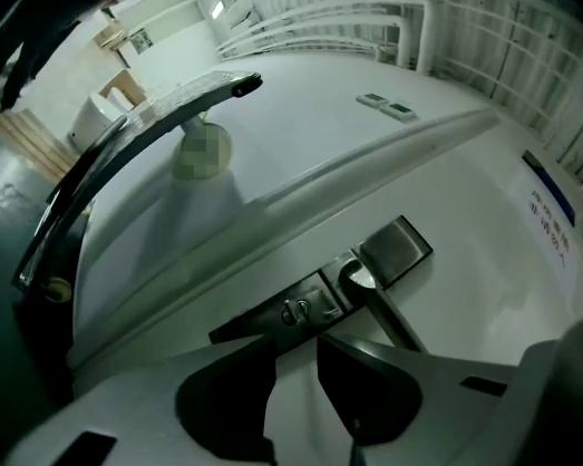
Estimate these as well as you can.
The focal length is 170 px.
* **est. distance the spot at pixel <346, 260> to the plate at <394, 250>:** 0.067 meters
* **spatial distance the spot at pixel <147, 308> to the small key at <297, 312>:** 0.295 meters
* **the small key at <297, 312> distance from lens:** 0.182 meters
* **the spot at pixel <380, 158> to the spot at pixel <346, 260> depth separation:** 0.094 meters
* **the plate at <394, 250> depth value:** 0.197 meters
